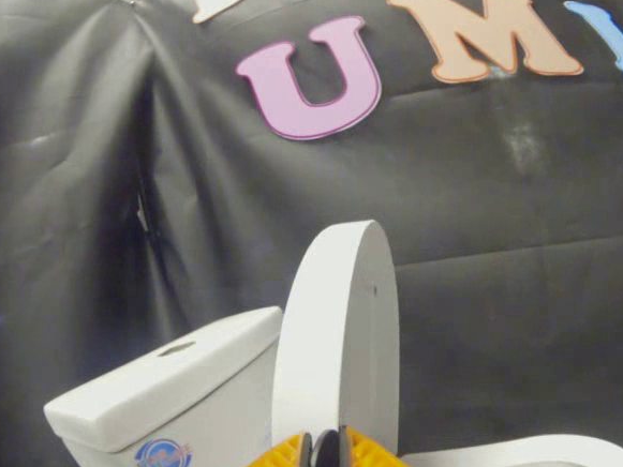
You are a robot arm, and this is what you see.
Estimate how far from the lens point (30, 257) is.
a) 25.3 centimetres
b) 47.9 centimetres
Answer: b) 47.9 centimetres
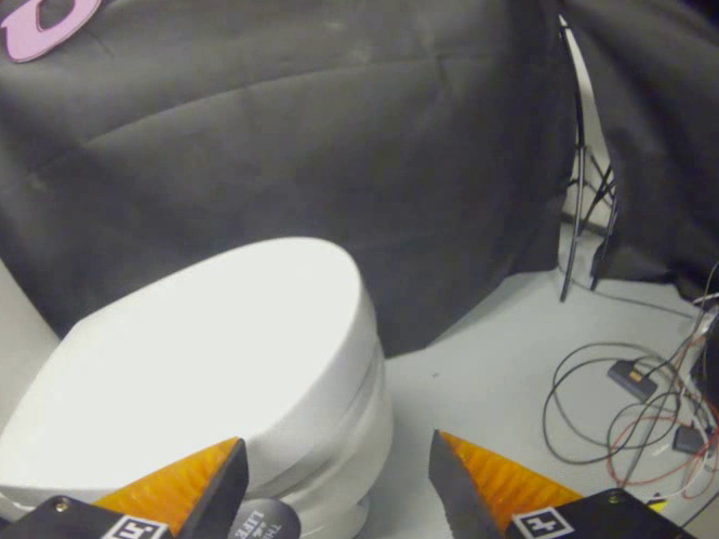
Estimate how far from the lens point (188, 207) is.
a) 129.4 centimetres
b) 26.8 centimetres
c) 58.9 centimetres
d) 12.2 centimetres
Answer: c) 58.9 centimetres
